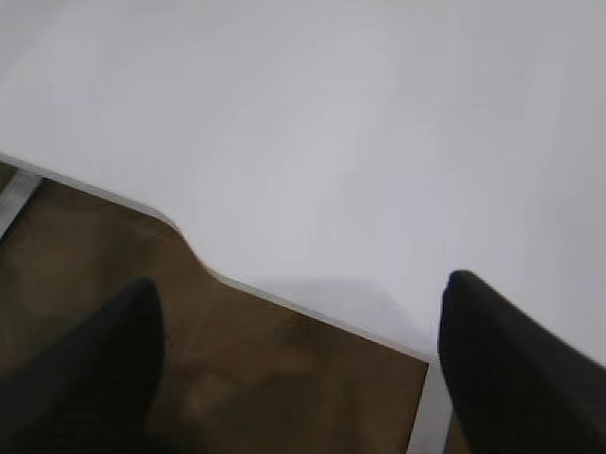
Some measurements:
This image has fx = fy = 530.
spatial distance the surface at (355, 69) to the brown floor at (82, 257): 776 millimeters
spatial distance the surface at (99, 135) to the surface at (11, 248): 781 millimeters
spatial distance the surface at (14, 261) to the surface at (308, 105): 843 millimeters
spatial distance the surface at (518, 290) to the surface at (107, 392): 253 millimeters
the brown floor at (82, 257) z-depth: 978 millimeters
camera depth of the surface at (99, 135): 338 millimeters
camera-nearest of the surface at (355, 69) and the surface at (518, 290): the surface at (518, 290)
